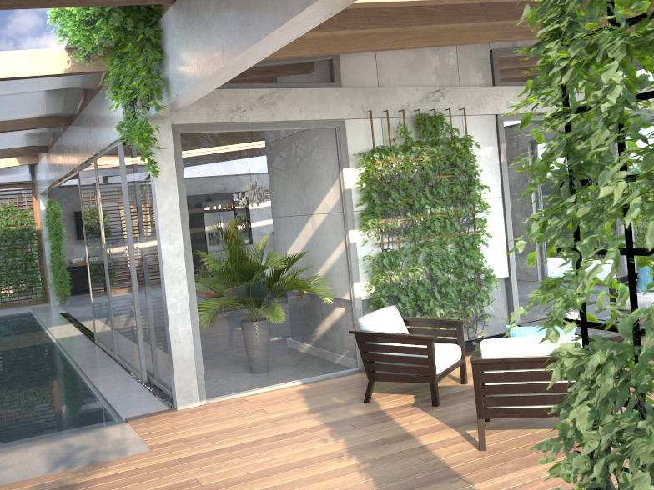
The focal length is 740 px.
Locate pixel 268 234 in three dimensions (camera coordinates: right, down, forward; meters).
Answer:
(-0.58, -0.10, 7.38)

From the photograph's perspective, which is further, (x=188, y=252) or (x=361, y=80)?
(x=361, y=80)

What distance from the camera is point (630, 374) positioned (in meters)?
2.16

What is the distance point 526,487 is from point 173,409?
372 cm

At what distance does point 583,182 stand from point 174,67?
427 cm

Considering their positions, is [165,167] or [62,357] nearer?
[165,167]

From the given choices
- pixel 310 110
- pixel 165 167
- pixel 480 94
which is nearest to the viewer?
pixel 165 167

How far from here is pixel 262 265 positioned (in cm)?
736

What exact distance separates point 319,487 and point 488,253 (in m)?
4.51

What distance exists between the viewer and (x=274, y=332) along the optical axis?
24.3 feet

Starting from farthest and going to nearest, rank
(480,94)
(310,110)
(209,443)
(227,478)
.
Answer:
(480,94) > (310,110) > (209,443) > (227,478)

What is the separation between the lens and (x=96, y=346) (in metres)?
11.4

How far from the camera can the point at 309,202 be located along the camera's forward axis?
298 inches

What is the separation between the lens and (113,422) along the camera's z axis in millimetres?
7076

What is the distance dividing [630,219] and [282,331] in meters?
5.78

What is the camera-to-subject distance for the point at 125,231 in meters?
8.47

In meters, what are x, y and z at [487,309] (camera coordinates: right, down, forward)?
(1.88, 0.75, 8.59)

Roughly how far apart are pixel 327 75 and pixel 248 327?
106 inches

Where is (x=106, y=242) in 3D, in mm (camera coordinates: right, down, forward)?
(-2882, -29, 9787)

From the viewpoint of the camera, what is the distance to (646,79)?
2.00 metres

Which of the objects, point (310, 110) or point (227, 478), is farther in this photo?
point (310, 110)

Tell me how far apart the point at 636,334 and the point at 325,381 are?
18.5ft

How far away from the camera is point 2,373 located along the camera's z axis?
1019 centimetres
